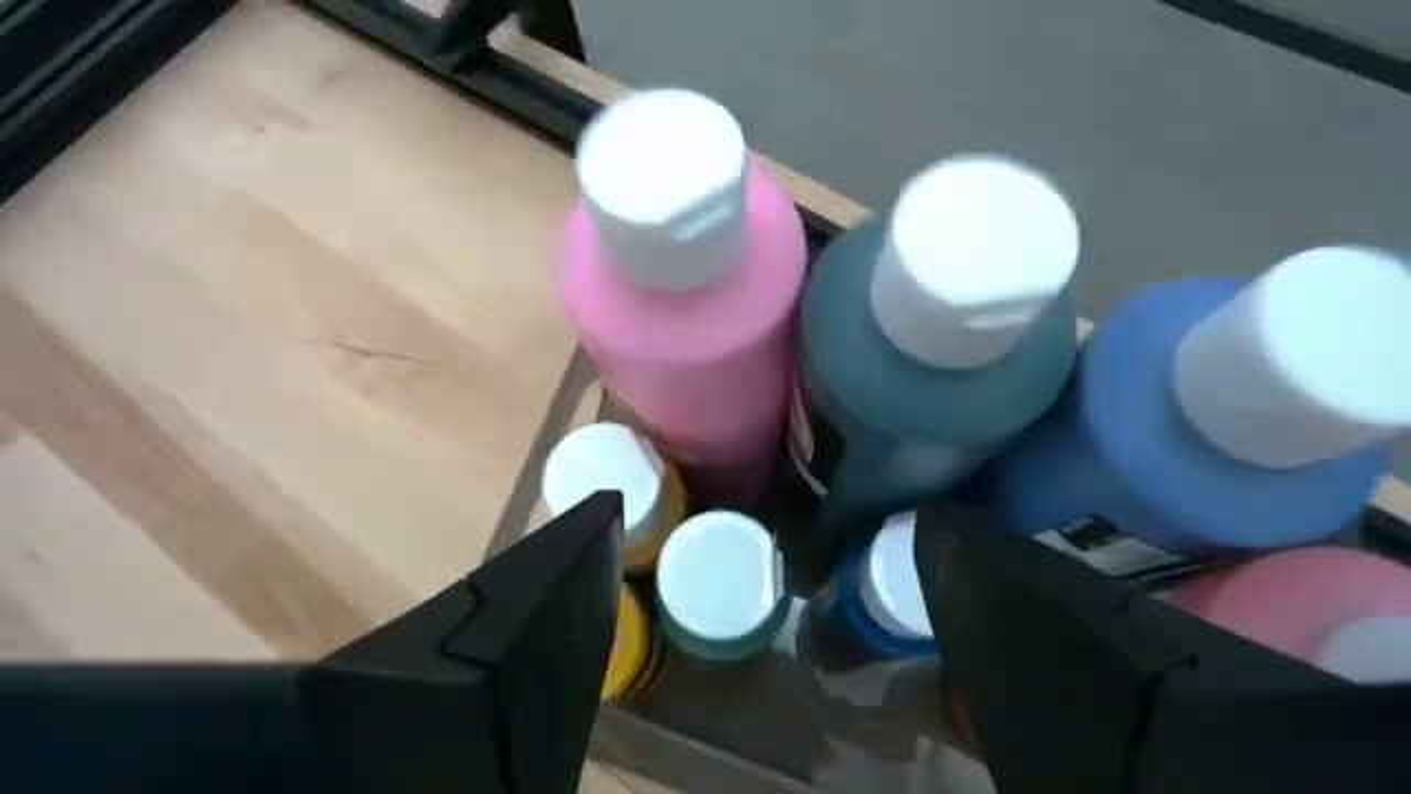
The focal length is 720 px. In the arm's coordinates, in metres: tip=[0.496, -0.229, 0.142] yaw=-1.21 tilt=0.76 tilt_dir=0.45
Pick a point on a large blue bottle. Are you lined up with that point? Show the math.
Large blue bottle: at (1213, 420)
Where the gripper would land if lowered vertically: (777, 572)
Gap right in the picture ≈ 0.068 m
Gap up in the picture ≈ 0.015 m
Picture right, in the arm's axes = (cos(yaw), sin(yaw)) = (cos(-1.21), sin(-1.21)) = (0.353, -0.936)
Picture up, in the arm's axes = (-sin(yaw), cos(yaw)) = (0.936, 0.353)
Move = gap right × picture right + gap up × picture up = 0.068 × (0.353, -0.936) + 0.015 × (0.936, 0.353) = (0.038, -0.058) m
Goal = tip + move = (0.496, -0.229) + (0.038, -0.058) = (0.534, -0.287) m
Distance to move = √(0.038² + (-0.058)²) = 0.069 m
Lined up (within 0.02 m)? 0.069 ≥ 0.02, so no
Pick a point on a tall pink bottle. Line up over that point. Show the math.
Tall pink bottle: at (677, 281)
Where the gripper would land if lowered vertically: (777, 572)
Gap right in the picture ≈ -0.017 m
Gap up in the picture ≈ 0.044 m
Picture right, in the arm's axes = (cos(yaw), sin(yaw)) = (cos(-1.21), sin(-1.21)) = (0.353, -0.936)
Picture up, in the arm's axes = (-sin(yaw), cos(yaw)) = (0.936, 0.353)
Move = gap right × picture right + gap up × picture up = -0.017 × (0.353, -0.936) + 0.044 × (0.936, 0.353) = (0.035, 0.031) m
Goal = tip + move = (0.496, -0.229) + (0.035, 0.031) = (0.531, -0.198) m
Distance to move = √(0.035² + 0.031²) = 0.047 m
Lined up to begin with (within 0.02 m)? 0.047 ≥ 0.02, so no
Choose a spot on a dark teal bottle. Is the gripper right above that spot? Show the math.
Dark teal bottle: at (944, 351)
Where the gripper would land if lowered vertically: (777, 572)
Gap right in the picture ≈ 0.028 m
Gap up in the picture ≈ 0.028 m
Picture right, in the arm's axes = (cos(yaw), sin(yaw)) = (cos(-1.21), sin(-1.21)) = (0.353, -0.936)
Picture up, in the arm's axes = (-sin(yaw), cos(yaw)) = (0.936, 0.353)
Move = gap right × picture right + gap up × picture up = 0.028 × (0.353, -0.936) + 0.028 × (0.936, 0.353) = (0.036, -0.016) m
Goal = tip + move = (0.496, -0.229) + (0.036, -0.016) = (0.532, -0.245) m
Distance to move = √(0.036² + (-0.016)²) = 0.039 m
Lined up (within 0.02 m)? 0.039 ≥ 0.02, so no
